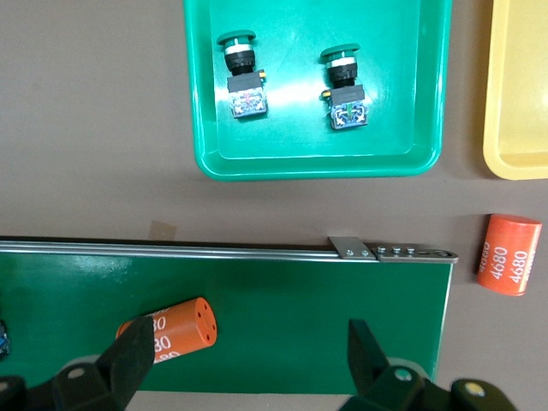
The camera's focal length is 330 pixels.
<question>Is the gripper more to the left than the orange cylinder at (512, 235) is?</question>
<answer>yes</answer>
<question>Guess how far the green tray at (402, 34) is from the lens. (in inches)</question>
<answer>13.2 inches</answer>
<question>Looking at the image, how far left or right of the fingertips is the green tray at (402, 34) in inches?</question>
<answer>right: 5.6 inches</answer>
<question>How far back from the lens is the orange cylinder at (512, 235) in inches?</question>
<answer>13.6 inches</answer>
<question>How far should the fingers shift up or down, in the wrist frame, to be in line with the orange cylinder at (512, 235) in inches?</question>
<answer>up: 0.3 inches</answer>
